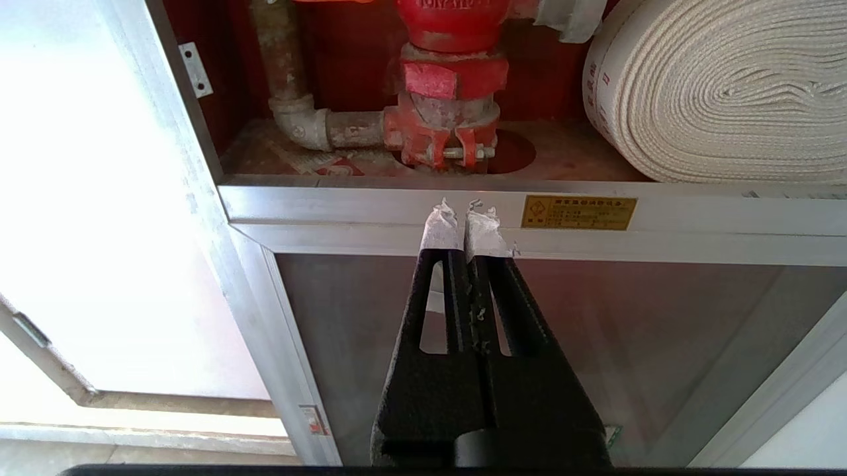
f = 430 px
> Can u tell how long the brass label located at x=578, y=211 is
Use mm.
91 mm
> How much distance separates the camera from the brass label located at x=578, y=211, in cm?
36 cm
